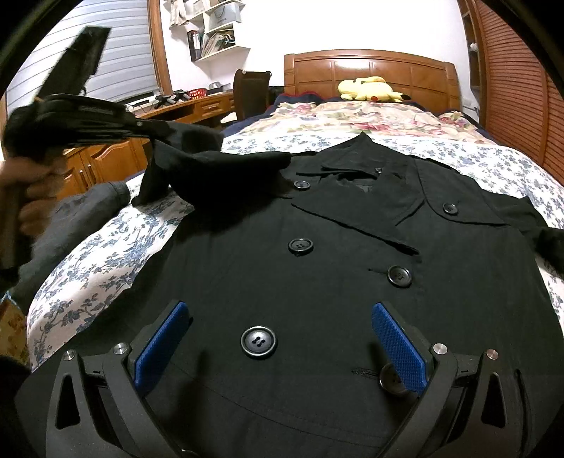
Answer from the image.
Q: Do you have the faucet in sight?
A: No.
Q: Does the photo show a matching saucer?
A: No.
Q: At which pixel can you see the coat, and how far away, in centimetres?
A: (x=317, y=282), 16 cm
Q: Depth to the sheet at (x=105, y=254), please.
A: ~23 cm.
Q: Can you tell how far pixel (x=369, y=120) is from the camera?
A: ~90 cm.
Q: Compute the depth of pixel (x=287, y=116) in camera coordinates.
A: ~113 cm.
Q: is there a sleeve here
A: Yes.
